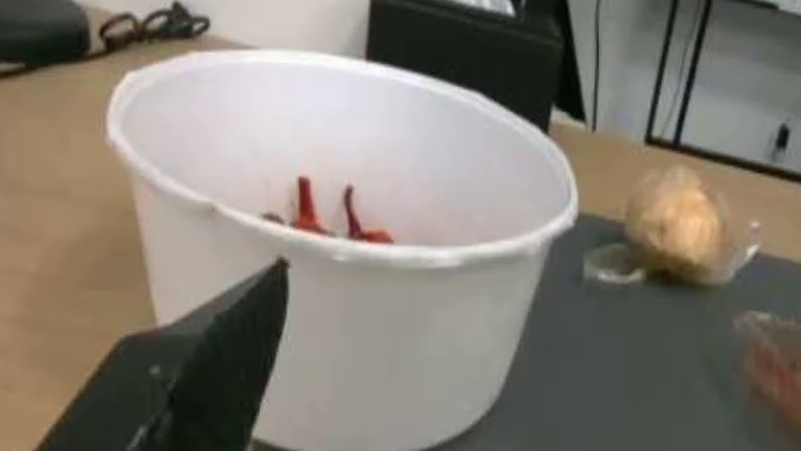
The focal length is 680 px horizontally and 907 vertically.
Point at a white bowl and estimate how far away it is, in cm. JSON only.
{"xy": [403, 334], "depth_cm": 27.5}
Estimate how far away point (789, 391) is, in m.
0.41
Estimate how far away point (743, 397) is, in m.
0.43
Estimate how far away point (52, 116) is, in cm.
53.4
